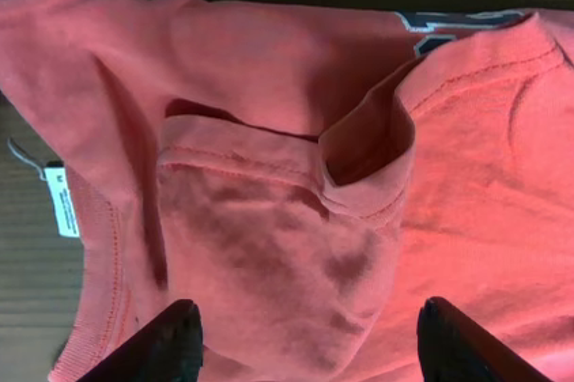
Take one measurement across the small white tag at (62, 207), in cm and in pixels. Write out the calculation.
True size ≈ 3.2 cm
Opposite edges: (53, 167), (70, 237)
Size in pixels = √((70 - 53)² + (237 - 167)²) = 72 px
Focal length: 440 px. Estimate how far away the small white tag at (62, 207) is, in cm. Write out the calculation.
Distance = focal length · true size / size in pixels = 440 · 3.2 / 72 = 19.6 cm
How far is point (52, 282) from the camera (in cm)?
19.7
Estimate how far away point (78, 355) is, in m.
0.206
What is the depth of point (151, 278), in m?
0.184
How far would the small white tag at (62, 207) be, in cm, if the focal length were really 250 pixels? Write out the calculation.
Distance = focal length · true size / size in pixels = 250 · 3.2 / 72 = 11.1 cm
